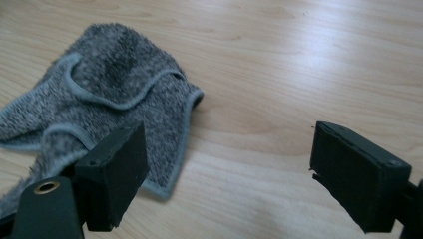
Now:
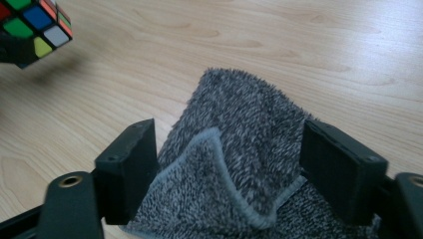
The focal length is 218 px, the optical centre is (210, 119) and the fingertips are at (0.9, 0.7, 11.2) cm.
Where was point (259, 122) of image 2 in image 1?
[112, 48]
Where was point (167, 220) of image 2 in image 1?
[29, 121]
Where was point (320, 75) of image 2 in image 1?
[190, 34]
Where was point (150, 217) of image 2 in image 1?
[15, 121]
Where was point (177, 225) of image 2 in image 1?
[38, 124]
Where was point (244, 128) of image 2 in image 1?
[98, 51]
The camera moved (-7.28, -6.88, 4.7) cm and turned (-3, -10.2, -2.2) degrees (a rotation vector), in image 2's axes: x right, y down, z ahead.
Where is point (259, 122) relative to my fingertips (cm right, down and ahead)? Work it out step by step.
Same point in image 1: (112, 48)
Lens distortion: small
With the camera's turn undone = (112, 48) rotated by (3, 10.2, 2.2) degrees = (157, 37)
Parallax in x = 157 - 259 = -102 px
Pixels from centre = 157 - 210 = -53 px
Depth = (focal length * move right - pixels from centre * move ahead) / parallax = (218 * (-7.28) - (-53) * 4.7) / (-102) = (-1587.04 - (-249.1)) / (-102) = -1337.94 / (-102) = 13.1 cm
Right of the camera = (x - centre x) * depth / focal length = (259 - 210) * 13.1 / 218 = 2.9 cm
Down from the camera = (y - centre y) * depth / focal length = (122 - 119) * 13.1 / 218 = 0.2 cm
Offset = (right, down, depth) - fingertips = (2.9, 0.2, 13.1) - (0.9, 0.7, 11.2) = (2.0, -0.5, 1.9) cm
Between the fingers? no
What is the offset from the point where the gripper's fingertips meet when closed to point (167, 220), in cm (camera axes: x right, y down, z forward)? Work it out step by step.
Same point in image 1: (29, 121)
Lens distortion: small
With the camera's turn undone = (29, 121) rotated by (3, 10.2, 2.2) degrees = (87, 105)
Parallax in y = 105 - 220 = -115 px
Pixels from centre = 105 - 119 = -14 px
Depth = (focal length * move down - pixels from centre * move ahead) / parallax = (218 * (-6.88) - (-14) * 4.7) / (-115) = (-1499.84 - (-65.8)) / (-115) = -1434.04 / (-115) = 12.5 cm
Right of the camera = (x - centre x) * depth / focal length = (167 - 210) * 12.5 / 218 = -2.5 cm
Down from the camera = (y - centre y) * depth / focal length = (220 - 119) * 12.5 / 218 = 5.8 cm
Offset = (right, down, depth) - fingertips = (-2.5, 5.8, 12.5) - (0.9, 0.7, 11.2) = (-3.4, 5.1, 1.3) cm
Between the fingers? no
